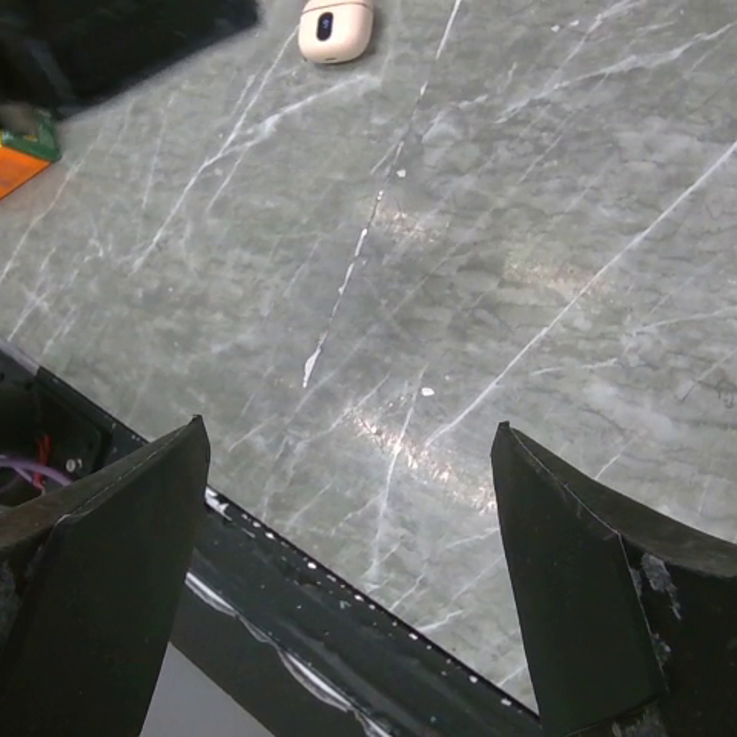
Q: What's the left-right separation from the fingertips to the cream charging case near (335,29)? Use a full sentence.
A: The sideways correction needed to align the end effector with the cream charging case near (335,29) is 2.0 cm to the left.
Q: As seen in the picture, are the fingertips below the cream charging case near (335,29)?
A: Yes.
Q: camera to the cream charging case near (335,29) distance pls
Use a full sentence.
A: Along the camera's viewing axis, the cream charging case near (335,29) is 39.6 cm out.
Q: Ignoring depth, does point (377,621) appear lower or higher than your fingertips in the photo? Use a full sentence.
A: In the photo, point (377,621) appears lower than the fingertips.
